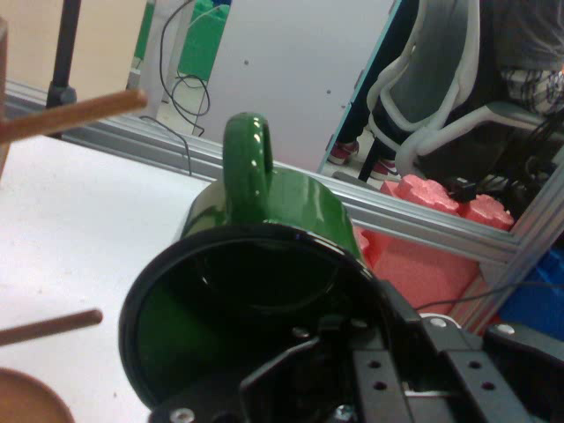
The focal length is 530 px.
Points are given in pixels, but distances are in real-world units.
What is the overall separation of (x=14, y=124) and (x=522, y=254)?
3.718 feet

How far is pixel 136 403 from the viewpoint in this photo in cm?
44.8

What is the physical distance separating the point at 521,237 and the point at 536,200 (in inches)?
3.34

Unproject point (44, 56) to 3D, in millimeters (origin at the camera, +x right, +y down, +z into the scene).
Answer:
(-411, -267, 930)

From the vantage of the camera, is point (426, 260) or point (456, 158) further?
point (456, 158)

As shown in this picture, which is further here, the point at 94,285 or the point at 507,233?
the point at 507,233

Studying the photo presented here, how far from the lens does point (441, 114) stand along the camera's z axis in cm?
142.0

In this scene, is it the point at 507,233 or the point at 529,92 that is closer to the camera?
the point at 507,233

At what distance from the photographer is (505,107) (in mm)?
1371

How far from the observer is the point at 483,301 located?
1.249 metres

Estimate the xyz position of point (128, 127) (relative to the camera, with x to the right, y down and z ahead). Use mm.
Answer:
(-262, -142, 909)

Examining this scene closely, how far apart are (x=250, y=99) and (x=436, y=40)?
2.104 ft

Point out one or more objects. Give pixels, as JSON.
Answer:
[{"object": "green mug", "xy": [264, 264]}]

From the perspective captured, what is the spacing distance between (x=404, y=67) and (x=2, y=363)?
60.85 inches

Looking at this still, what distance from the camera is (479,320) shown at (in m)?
1.285

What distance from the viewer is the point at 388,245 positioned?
117.9 centimetres

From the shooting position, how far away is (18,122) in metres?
0.211

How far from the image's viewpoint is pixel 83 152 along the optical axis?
0.722 meters
